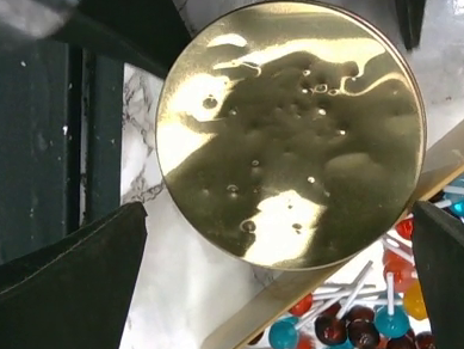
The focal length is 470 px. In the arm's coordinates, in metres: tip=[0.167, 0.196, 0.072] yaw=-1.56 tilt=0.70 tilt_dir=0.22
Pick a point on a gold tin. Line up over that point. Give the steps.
Gold tin: pixel (453, 144)
Where the gripper would land: (276, 213)
Gap right in the picture: about 0.059 m
Gap up in the picture: about 0.017 m
Picture right, in the arm's axes = (cos(yaw), sin(yaw)) = (cos(-1.56), sin(-1.56)) = (0.011, -1.000)
Picture up, in the arm's axes = (-sin(yaw), cos(yaw)) = (1.000, 0.011)
Move = gap right * picture right + gap up * picture up = 0.059 * (0.011, -1.000) + 0.017 * (1.000, 0.011) = (0.018, -0.059) m
Target = tip + move = (0.167, 0.196) + (0.018, -0.059) = (0.185, 0.137) m
Length of the move = sqrt(0.018^2 + (-0.059)^2) = 0.062 m
Lined up before moving (within 0.02 m)? 0.062 >= 0.02, so no
